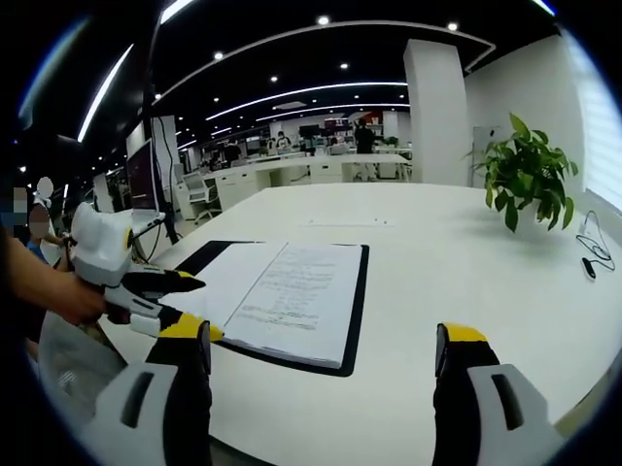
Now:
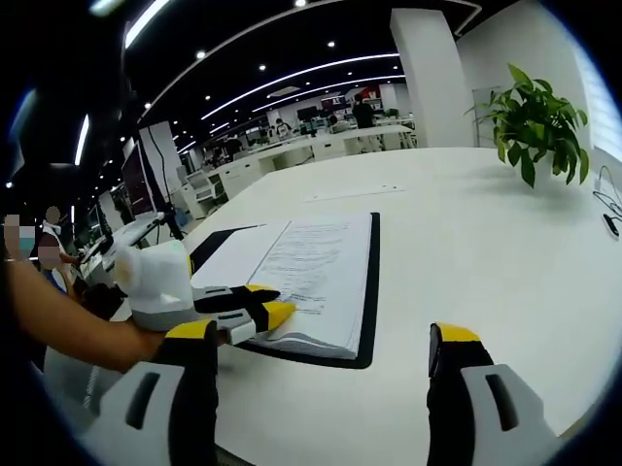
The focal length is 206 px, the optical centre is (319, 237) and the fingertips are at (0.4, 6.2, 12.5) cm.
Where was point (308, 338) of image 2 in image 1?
[300, 349]
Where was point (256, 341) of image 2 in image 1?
[249, 346]
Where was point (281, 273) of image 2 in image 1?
[277, 288]
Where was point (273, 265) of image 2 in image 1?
[270, 281]
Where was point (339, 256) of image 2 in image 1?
[332, 281]
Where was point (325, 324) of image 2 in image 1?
[317, 339]
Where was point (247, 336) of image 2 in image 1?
[241, 342]
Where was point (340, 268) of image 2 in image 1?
[332, 291]
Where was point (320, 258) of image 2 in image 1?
[314, 280]
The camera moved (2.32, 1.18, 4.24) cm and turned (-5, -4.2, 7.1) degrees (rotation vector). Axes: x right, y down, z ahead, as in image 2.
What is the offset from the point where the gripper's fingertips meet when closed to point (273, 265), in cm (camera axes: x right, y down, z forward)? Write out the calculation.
Match in image 1: (270, 281)
Lens distortion: small
With the camera's turn undone = (270, 281) rotated by (5, 4.2, -7.1) degrees = (291, 267)
Disparity in x = 291 - 273 = 18 px
Pixels from centre = 291 - 319 = -28 px
Depth = (focal length * move right - pixels from centre * move ahead) / disparity = (206 * 2.32 - (-28) * 4.24) / 18 = (477.92 - (-118.72)) / 18 = 596.64 / 18 = 33.1 cm
Right of the camera = (x - centre x) * depth / focal length = (273 - 319) * 33.1 / 206 = -7.4 cm
Down from the camera = (y - centre y) * depth / focal length = (265 - 237) * 33.1 / 206 = 4.5 cm
From the fingertips = (right, down, depth) - fingertips = (-7.4, 4.5, 33.1) - (0.4, 6.2, 12.5) = (-7.8, -1.7, 20.6) cm
Would the fingertips close on that exact spot? no
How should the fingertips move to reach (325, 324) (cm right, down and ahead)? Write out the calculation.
Match in image 1: (317, 339)
Lens distortion: small
With the camera's turn undone = (317, 339) rotated by (5, 4.2, -7.1) degrees = (343, 316)
Disparity in x = 343 - 325 = 18 px
Pixels from centre = 343 - 319 = 24 px
Depth = (focal length * move right - pixels from centre * move ahead) / disparity = (206 * 2.32 - 24 * 4.24) / 18 = (477.92 - 101.76) / 18 = 376.16 / 18 = 20.9 cm
Right of the camera ≈ 0.6 cm
Down from the camera ≈ 9.4 cm
From the fingertips = (right, down, depth) - fingertips = (0.6, 9.4, 20.9) - (0.4, 6.2, 12.5) = (0.2, 3.2, 8.4) cm
Would the fingertips close on that exact spot? no
